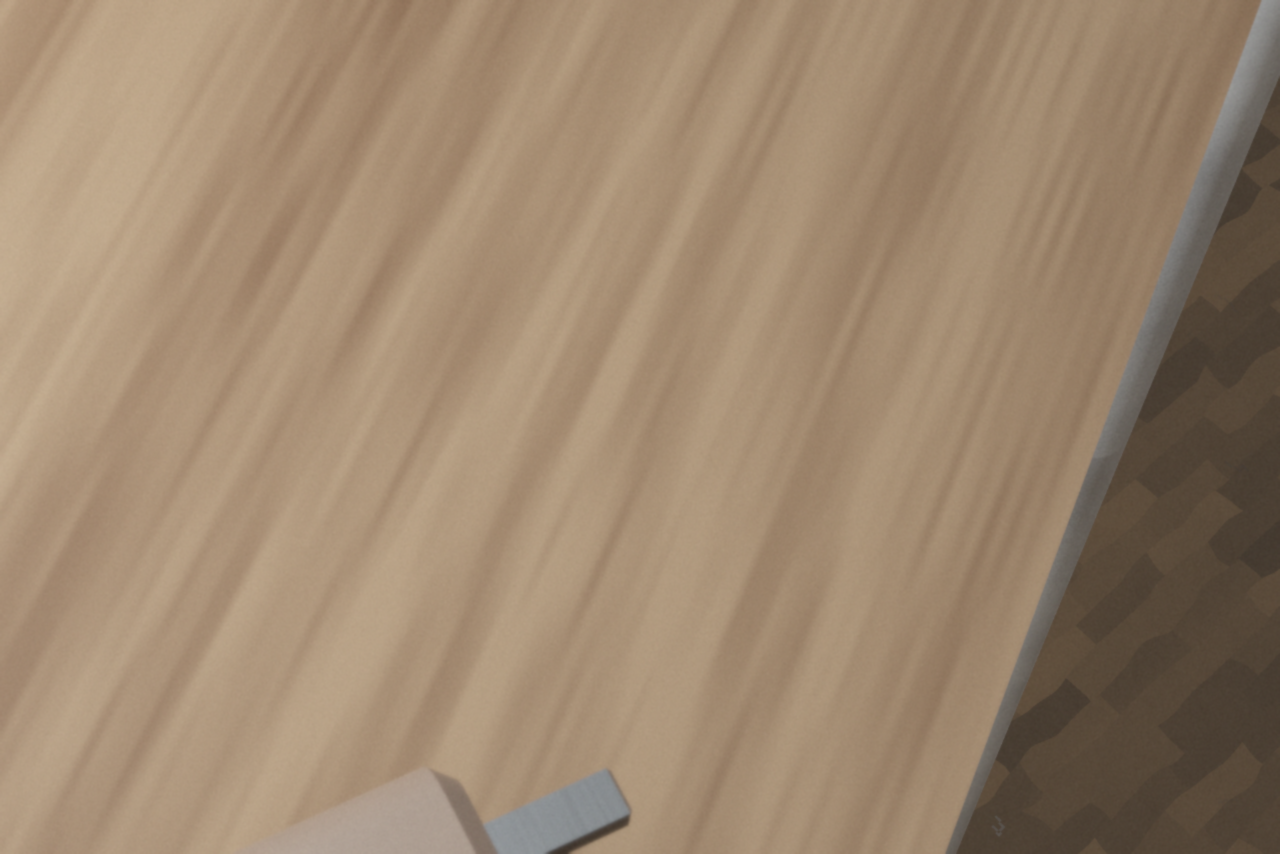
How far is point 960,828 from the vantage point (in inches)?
38.10

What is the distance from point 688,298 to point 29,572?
0.301 feet

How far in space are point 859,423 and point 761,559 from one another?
2.4 centimetres

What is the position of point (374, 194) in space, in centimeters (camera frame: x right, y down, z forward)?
(-3.5, -3.1, 43.2)

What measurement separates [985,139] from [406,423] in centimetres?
8.9

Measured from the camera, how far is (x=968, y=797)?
94.3 centimetres

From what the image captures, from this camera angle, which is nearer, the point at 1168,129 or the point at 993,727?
the point at 1168,129

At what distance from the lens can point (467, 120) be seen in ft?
1.440

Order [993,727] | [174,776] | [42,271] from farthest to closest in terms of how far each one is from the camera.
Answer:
[993,727], [42,271], [174,776]

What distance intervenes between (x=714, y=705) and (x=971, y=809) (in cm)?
56.8

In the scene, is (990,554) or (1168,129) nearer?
(990,554)

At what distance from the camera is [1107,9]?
1.488 ft

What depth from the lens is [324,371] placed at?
1.377 ft

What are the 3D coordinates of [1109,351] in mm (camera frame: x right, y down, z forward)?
(61, -10, 428)

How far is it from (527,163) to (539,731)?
8.1cm

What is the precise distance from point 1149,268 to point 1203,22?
4.1 cm

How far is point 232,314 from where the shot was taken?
42.3cm

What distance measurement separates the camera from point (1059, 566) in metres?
0.805

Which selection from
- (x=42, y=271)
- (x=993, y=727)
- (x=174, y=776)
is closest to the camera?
(x=174, y=776)

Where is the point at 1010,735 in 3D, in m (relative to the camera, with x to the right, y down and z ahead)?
(0.119, 0.099, 1.054)

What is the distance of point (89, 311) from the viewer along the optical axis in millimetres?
422

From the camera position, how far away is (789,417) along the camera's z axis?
1.380 feet

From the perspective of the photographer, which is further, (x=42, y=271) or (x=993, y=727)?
(x=993, y=727)
